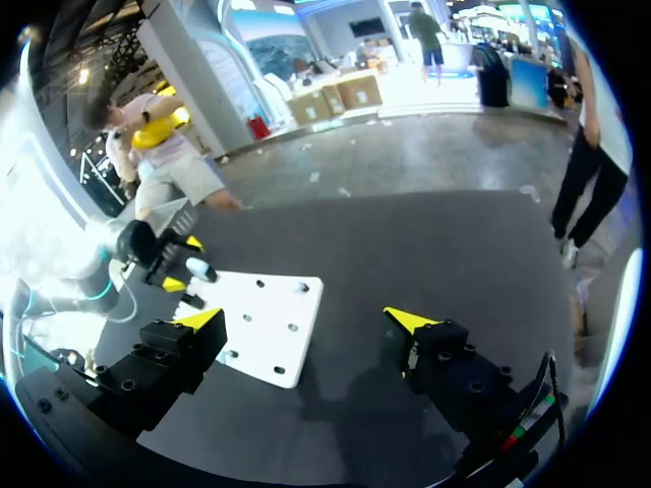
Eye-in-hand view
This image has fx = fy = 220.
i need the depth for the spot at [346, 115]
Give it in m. Close to 2.626 m.
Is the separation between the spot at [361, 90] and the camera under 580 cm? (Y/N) Y.
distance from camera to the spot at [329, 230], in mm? It's roughly 370 mm from the lens.
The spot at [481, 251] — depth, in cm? Depth: 22.8 cm.
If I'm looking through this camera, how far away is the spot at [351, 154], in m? Estimated at 2.011 m.
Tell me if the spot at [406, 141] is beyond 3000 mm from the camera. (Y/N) N.
